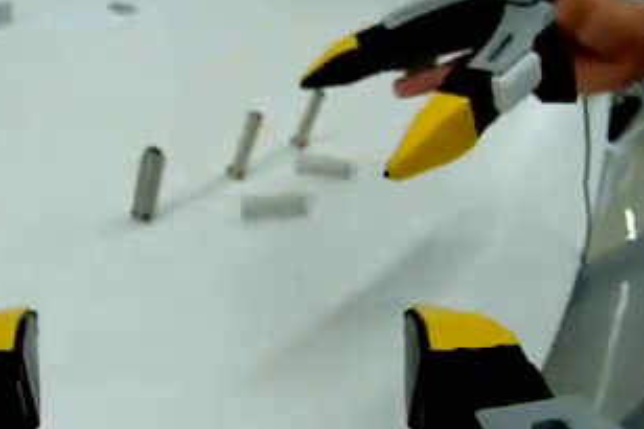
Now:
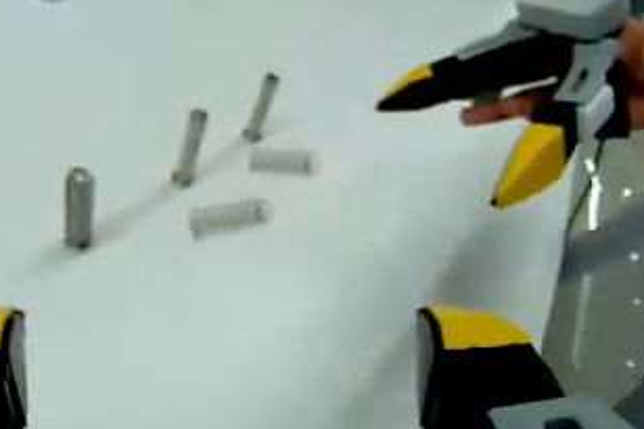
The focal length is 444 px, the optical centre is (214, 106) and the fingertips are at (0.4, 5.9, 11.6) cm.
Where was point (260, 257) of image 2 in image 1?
[300, 246]
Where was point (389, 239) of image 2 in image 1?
[416, 239]
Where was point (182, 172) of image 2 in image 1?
[237, 166]
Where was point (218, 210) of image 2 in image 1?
[267, 200]
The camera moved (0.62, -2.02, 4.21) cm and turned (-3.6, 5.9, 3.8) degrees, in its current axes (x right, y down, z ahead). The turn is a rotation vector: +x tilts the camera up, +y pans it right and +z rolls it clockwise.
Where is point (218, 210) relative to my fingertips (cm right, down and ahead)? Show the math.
Match in image 1: (267, 200)
Lens distortion: small
Corrected for the turn = (267, 200) rotated by (3.6, -5.9, -3.8) degrees = (226, 168)
Shift in y = 168 - 210 = -42 px
Pixels from centre = 168 - 106 = 62 px
Depth = (focal length * move down - pixels from centre * move ahead) / shift = (444 * (-2.02) - 62 * 4.21) / (-42) = (-896.88 - 261.02) / (-42) = -1157.9 / (-42) = 27.6 cm
Right of the camera = (x - centre x) * depth / focal length = (218 - 214) * 27.6 / 444 = 0.2 cm
Down from the camera = (y - centre y) * depth / focal length = (210 - 106) * 27.6 / 444 = 6.5 cm
Offset = (right, down, depth) - fingertips = (0.2, 6.5, 27.6) - (0.4, 5.9, 11.6) = (-0.2, 0.6, 16.0) cm
Between the fingers? no
